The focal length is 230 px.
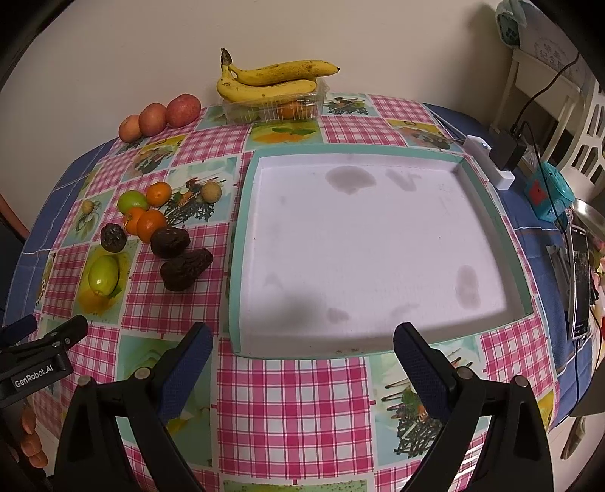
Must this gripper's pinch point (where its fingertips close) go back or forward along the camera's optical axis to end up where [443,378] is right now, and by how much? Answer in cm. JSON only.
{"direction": "back", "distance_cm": 6.8}

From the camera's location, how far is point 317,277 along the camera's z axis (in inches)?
8.09

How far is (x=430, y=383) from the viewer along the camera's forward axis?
0.067 meters

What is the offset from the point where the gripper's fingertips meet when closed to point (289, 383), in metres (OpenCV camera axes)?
(-0.010, 0.060, 0.035)

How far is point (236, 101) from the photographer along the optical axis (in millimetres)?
299

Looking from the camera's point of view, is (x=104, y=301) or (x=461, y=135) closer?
(x=104, y=301)

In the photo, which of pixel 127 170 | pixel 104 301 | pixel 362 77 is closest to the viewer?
pixel 104 301

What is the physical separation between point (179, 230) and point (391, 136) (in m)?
0.325

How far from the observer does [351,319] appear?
0.186 m

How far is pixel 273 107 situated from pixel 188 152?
0.511 feet

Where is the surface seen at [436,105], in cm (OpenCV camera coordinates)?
(34.1, -39.0, 41.5)

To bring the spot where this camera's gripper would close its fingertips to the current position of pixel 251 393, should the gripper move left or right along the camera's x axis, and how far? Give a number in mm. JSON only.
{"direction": "left", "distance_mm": 41}

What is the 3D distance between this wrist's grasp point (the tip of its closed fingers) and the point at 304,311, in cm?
6.3

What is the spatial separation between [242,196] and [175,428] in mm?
229

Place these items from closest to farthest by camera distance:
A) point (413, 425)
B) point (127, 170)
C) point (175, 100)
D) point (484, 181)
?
point (413, 425)
point (484, 181)
point (127, 170)
point (175, 100)

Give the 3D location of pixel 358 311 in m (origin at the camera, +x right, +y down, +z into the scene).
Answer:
(0.048, 0.044, 0.189)

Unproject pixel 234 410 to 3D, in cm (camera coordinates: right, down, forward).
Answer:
(-5.4, 12.1, 15.2)

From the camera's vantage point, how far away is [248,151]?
29.9 centimetres

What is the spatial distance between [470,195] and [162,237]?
37.9cm

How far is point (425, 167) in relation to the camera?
0.885ft

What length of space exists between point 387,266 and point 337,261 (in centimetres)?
4.7

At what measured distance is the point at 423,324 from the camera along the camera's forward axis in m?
0.179

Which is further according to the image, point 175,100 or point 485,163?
point 175,100

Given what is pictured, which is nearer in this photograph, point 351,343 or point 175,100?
point 351,343

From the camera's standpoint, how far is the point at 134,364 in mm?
167

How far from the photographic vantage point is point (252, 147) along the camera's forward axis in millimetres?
303

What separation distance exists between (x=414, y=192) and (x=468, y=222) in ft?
0.259
